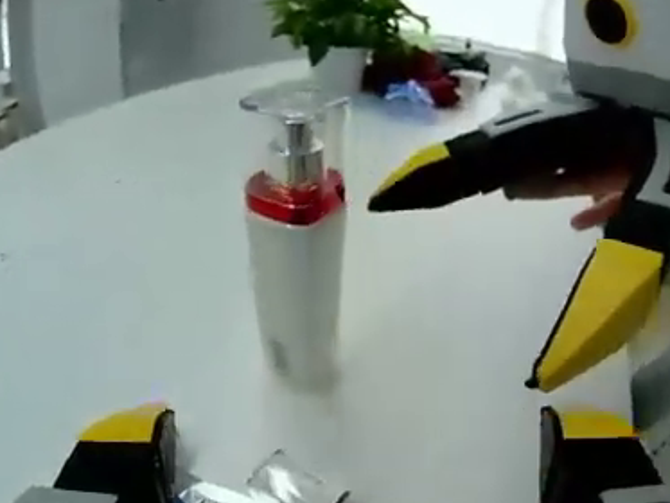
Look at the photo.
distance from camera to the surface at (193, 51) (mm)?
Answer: 2473 mm
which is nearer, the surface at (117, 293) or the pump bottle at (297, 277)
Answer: the pump bottle at (297, 277)
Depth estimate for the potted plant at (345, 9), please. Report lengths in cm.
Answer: 79.5 cm
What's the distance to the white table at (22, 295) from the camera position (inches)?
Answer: 10.4 in
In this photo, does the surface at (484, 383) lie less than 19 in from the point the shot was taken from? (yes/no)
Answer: yes
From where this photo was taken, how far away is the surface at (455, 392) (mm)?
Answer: 223 mm
